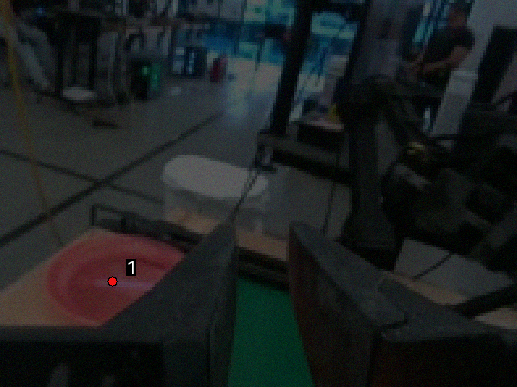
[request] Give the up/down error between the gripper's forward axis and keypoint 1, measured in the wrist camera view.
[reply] 20.8 cm down
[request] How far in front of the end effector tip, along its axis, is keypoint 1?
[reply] approx. 29.1 cm
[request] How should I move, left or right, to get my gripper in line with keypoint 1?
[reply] left
